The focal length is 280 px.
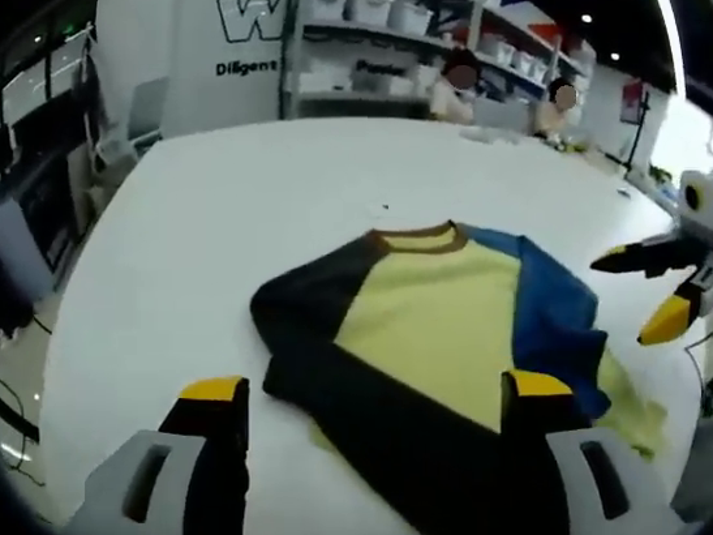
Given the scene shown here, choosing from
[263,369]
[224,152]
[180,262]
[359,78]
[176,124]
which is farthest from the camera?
[359,78]

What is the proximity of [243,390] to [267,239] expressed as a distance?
24.4 centimetres

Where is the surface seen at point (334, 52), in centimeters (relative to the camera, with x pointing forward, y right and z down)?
(192.0, -23.2, -189.4)

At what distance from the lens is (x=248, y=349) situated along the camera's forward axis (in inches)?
8.23

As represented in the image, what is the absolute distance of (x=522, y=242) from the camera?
35.3 cm

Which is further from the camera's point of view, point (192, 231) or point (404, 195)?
point (404, 195)

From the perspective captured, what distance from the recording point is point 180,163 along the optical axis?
488 mm

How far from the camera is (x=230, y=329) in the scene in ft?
0.723

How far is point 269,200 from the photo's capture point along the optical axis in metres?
0.386

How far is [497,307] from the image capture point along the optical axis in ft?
0.849

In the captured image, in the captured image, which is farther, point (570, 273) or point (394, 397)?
point (570, 273)

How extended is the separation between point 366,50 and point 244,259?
2.644 m

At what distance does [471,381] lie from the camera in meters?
0.196

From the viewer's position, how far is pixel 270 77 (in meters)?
1.869

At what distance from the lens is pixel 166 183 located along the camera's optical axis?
416 mm

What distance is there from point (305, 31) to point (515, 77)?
2552 mm

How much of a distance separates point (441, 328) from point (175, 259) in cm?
29.8

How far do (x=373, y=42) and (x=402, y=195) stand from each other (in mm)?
2504

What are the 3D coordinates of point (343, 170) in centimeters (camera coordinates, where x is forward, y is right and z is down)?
(48.5, -2.5, -17.7)

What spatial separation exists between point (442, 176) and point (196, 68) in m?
2.284

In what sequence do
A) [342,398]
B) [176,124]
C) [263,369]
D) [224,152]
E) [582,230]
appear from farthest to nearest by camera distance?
1. [176,124]
2. [224,152]
3. [582,230]
4. [263,369]
5. [342,398]

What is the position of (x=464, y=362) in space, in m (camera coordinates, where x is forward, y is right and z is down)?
(0.210, 0.089, 0.080)

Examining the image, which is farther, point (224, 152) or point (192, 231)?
point (224, 152)
